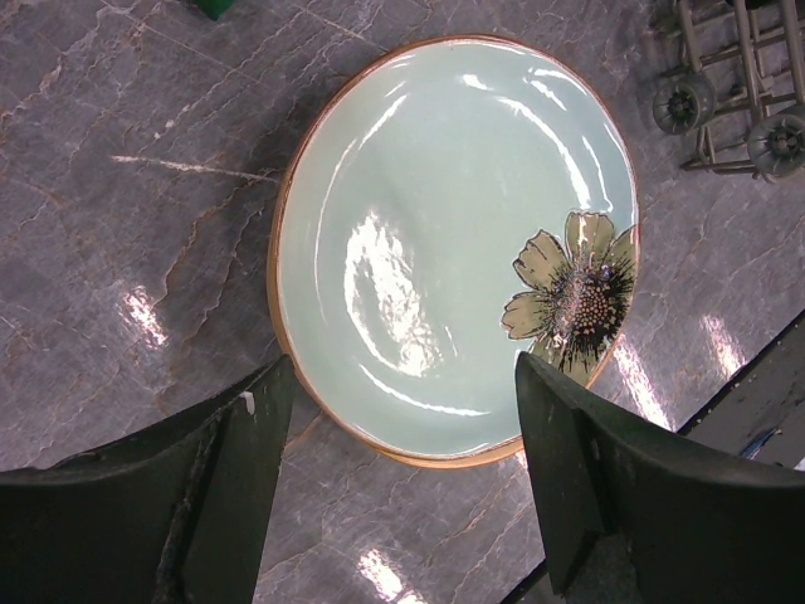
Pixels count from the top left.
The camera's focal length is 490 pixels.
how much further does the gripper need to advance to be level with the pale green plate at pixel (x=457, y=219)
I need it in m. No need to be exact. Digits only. 0.11
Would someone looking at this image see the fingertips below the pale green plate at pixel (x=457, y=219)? Yes.
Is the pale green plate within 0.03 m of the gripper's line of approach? No.
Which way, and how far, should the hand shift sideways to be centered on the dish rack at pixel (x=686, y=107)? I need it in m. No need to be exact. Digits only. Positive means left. -0.16
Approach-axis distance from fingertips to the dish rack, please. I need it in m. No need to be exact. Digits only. 0.18
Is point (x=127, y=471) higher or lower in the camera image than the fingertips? Lower.
